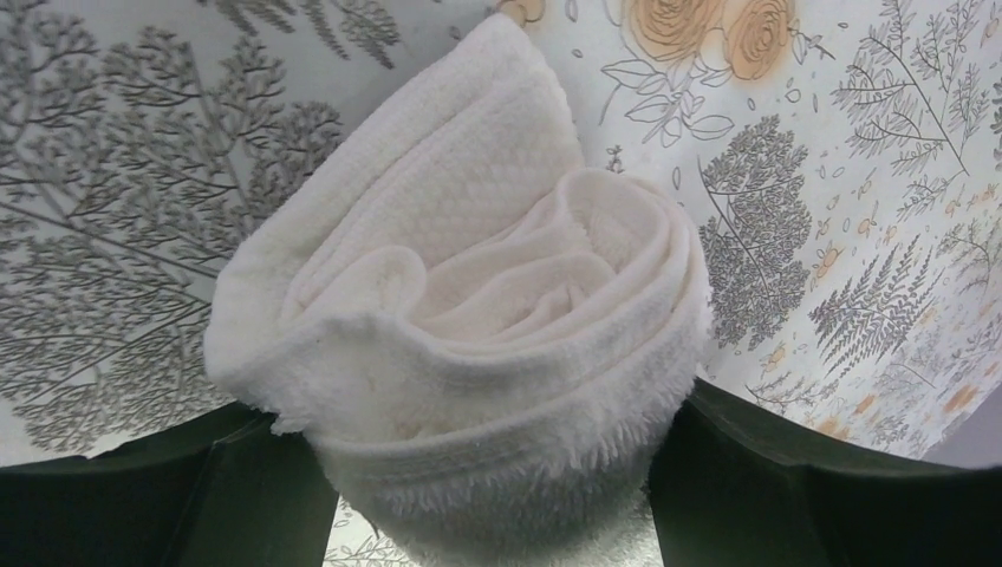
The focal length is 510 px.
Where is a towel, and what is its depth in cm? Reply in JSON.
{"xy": [461, 321], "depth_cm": 9.9}
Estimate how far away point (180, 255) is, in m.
0.115
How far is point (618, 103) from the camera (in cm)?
15.1
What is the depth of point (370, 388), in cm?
9.1
